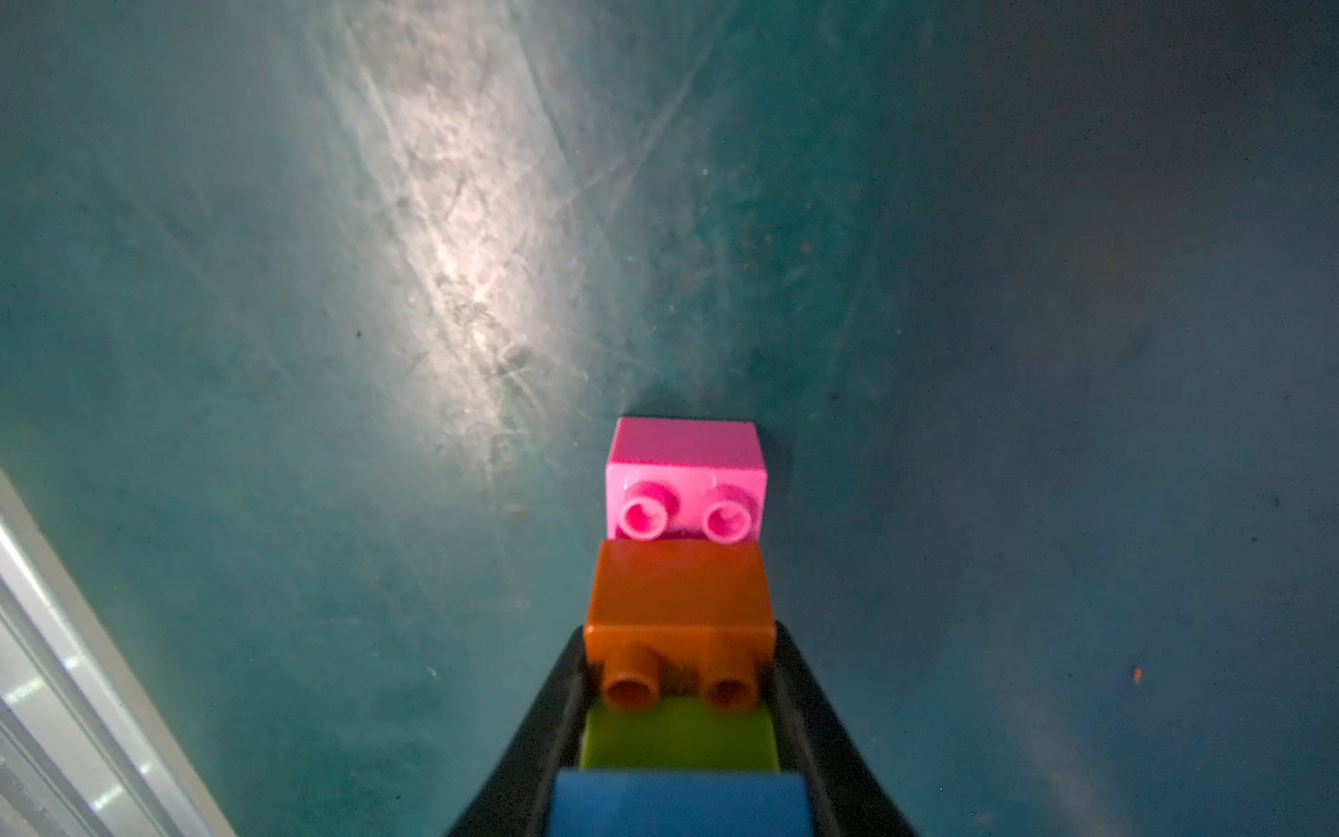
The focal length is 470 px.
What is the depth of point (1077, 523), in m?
0.12
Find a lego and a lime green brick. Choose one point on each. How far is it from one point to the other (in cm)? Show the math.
Lego: pixel (685, 472), depth ≈ 8.9 cm
Lime green brick: pixel (681, 736), depth ≈ 7.3 cm
Difference across the image ≈ 3.7 cm
Depth difference = 8.9 - 7.3 = 1.6 cm
Total distance = √(difference across the image² + depth difference²) = √(3.7² + 1.6²) = 4.0 cm
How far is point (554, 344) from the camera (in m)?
0.10
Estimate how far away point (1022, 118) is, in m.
0.08
